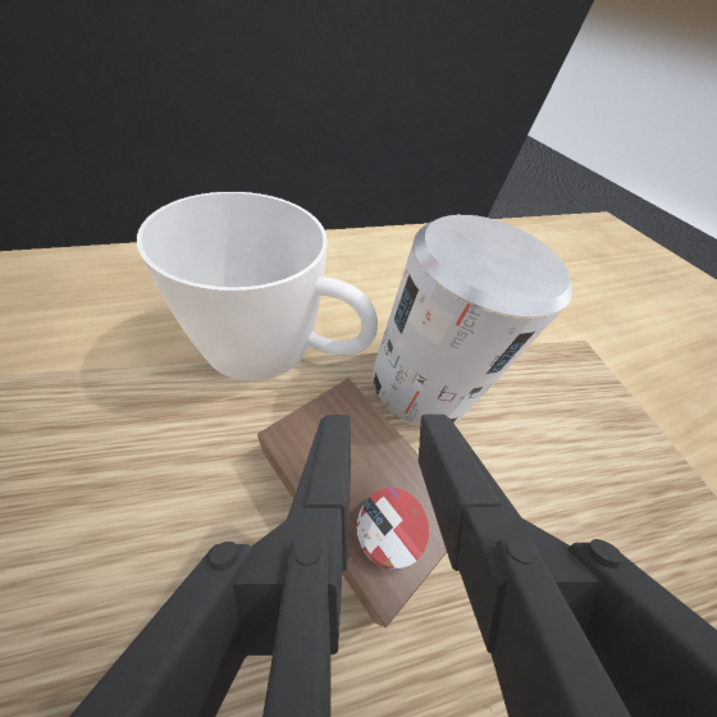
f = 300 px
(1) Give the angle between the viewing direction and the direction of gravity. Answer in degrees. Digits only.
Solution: 39
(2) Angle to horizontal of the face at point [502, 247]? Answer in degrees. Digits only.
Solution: 0
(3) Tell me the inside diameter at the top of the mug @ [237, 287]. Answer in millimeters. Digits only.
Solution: 89
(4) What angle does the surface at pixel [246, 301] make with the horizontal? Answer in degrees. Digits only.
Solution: 89
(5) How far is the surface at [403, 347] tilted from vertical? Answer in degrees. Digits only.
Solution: 0
